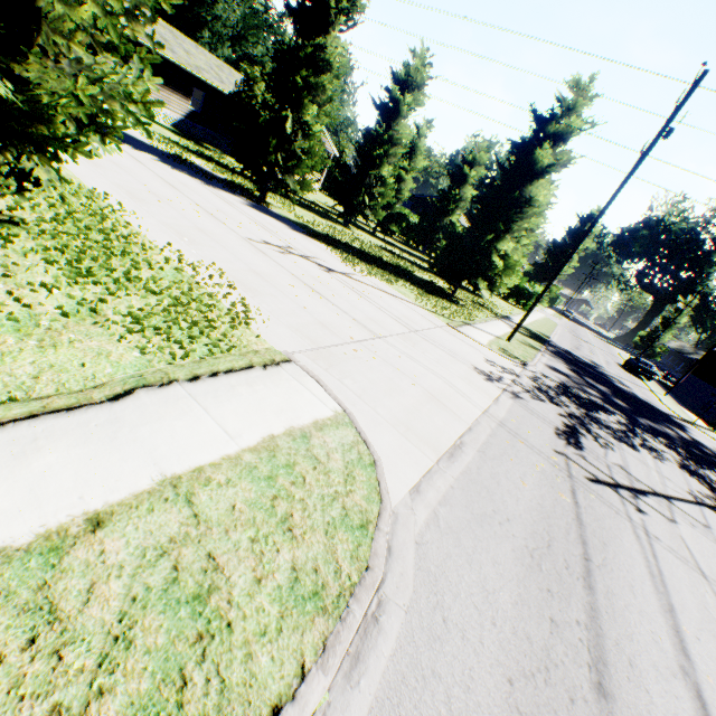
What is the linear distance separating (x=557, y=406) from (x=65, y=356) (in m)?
12.9

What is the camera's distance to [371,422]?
5820 mm

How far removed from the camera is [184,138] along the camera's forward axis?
27250 millimetres

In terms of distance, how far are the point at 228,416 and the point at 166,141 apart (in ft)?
77.5

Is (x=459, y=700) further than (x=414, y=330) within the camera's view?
No

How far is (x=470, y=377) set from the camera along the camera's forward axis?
399 inches

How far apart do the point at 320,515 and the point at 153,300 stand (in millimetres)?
4560

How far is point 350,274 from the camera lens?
1447 cm

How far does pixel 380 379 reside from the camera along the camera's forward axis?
23.9 ft

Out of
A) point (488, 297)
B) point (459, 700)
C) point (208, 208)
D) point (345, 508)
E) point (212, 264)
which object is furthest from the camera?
point (488, 297)

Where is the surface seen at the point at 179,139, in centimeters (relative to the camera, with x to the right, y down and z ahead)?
(-1265, -1550, 2538)

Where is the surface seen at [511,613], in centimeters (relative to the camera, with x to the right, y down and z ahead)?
(169, 281, 393)

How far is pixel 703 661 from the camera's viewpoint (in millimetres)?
4715

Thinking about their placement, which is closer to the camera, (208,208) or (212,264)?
(212,264)

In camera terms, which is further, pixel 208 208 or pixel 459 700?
pixel 208 208

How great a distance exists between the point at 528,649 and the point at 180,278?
307 inches

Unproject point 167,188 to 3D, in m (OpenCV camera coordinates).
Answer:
(-6.65, -5.91, 12.48)

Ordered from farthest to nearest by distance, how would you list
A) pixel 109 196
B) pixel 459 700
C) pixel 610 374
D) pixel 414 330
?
pixel 610 374 > pixel 414 330 > pixel 109 196 > pixel 459 700

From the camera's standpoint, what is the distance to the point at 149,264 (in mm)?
6922

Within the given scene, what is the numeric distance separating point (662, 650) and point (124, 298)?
892 cm

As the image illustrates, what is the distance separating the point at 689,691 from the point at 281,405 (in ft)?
19.5

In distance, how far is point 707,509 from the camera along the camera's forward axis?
404 inches

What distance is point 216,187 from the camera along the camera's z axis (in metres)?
16.8
